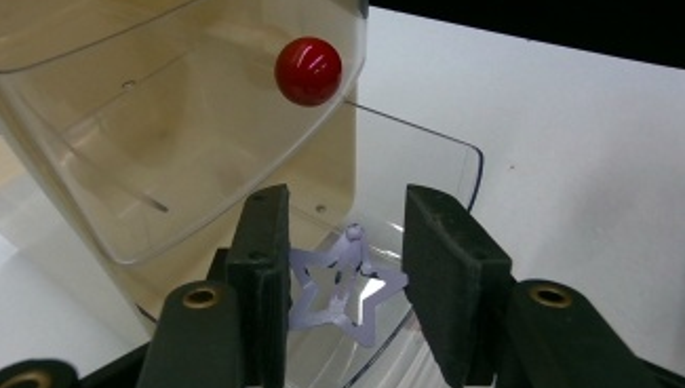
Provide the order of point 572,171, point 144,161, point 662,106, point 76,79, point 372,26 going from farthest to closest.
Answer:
point 372,26 > point 662,106 > point 572,171 > point 144,161 > point 76,79

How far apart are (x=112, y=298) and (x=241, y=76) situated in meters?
0.080

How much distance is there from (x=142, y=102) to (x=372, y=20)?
38.2cm

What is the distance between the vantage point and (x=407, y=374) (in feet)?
0.682

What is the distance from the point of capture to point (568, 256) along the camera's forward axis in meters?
0.250

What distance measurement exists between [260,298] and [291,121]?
7.4 cm

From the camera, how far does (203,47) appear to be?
9.8 centimetres

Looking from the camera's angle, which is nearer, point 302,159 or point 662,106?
point 302,159

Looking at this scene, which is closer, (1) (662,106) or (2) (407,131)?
(2) (407,131)

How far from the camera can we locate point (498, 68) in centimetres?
37.5

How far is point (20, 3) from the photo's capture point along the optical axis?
215mm

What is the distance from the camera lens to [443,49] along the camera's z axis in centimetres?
39.8

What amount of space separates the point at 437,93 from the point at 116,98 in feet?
0.968

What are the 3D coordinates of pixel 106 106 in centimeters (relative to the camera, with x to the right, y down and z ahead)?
(-4.6, -1.7, 8.6)

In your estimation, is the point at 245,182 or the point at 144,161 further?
the point at 245,182

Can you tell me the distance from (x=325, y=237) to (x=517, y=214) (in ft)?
0.375

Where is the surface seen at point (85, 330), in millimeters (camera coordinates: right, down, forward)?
(-127, 67, 217)

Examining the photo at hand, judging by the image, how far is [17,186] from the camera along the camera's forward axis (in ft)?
0.347

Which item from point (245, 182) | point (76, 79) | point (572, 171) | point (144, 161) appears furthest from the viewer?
point (572, 171)

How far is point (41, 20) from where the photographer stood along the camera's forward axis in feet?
0.734

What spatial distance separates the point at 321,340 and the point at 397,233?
0.075m

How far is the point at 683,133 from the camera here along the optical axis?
1.035ft

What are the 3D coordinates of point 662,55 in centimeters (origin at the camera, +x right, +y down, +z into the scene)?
(35.5, -15.4, 53.1)
